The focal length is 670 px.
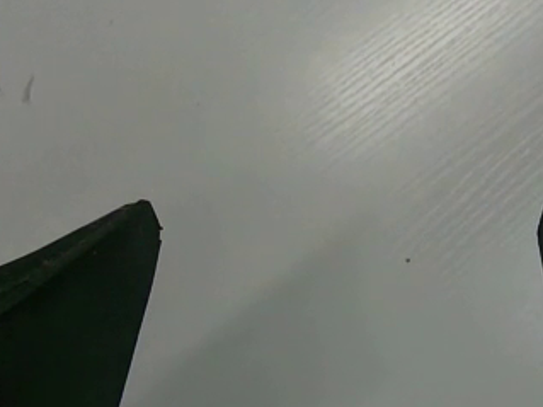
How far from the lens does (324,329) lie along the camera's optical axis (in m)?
0.335

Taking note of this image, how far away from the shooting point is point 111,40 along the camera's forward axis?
328 mm

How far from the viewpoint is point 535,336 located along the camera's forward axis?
0.335 m

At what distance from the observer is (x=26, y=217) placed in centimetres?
33.3

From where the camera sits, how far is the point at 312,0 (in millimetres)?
326

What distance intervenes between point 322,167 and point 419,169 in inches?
1.93

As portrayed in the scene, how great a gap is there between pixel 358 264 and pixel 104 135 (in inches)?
5.39

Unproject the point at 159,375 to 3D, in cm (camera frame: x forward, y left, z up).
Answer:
(33.7, 5.1, -8.1)

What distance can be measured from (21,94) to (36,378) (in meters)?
0.250

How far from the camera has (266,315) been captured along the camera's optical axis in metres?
0.335

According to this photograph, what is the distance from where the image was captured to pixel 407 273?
0.333 metres

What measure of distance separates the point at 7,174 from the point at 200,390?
136mm

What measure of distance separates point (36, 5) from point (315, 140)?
147mm

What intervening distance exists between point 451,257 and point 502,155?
0.059m

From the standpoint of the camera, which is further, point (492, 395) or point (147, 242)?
point (492, 395)

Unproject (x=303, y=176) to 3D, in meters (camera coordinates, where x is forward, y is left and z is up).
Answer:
(0.331, -0.017, 0.014)

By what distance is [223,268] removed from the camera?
0.334m

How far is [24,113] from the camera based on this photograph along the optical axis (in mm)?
330

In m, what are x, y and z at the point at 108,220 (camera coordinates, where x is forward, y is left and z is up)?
(0.139, 0.032, -0.003)

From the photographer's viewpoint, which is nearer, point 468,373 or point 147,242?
point 147,242
